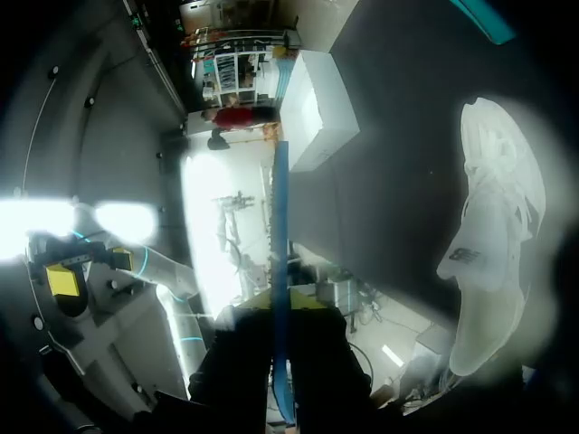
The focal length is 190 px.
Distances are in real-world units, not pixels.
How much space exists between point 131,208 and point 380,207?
3382 mm

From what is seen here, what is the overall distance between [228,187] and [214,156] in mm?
891

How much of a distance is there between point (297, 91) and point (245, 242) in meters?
4.165

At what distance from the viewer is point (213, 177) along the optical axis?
4.404m

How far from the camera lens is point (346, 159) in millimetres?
492

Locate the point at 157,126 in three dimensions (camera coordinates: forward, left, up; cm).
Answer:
(309.7, 270.3, 200.7)

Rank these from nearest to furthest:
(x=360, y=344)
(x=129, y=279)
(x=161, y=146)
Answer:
(x=360, y=344) → (x=129, y=279) → (x=161, y=146)

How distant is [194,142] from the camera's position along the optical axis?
14.063ft

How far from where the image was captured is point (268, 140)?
472.5cm

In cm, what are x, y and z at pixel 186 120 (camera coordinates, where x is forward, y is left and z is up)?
(415.2, 259.0, 264.4)

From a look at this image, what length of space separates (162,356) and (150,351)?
0.418 meters

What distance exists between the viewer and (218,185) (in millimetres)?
4422

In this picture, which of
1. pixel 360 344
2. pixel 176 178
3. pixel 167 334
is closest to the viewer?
pixel 360 344

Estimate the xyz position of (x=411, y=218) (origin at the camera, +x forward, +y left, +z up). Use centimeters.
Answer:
(29.5, -23.4, 0.2)

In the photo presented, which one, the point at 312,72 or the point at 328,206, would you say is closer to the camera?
the point at 312,72

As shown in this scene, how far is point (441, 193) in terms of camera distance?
218 mm

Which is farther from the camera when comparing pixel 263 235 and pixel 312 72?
pixel 263 235

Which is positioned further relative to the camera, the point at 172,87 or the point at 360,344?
the point at 172,87

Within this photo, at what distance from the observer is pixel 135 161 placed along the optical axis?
2.532 m

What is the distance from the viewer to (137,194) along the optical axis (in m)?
2.704

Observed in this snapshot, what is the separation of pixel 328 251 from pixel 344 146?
0.412 m

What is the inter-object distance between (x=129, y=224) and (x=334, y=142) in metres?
3.245

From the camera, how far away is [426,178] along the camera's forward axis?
0.243m
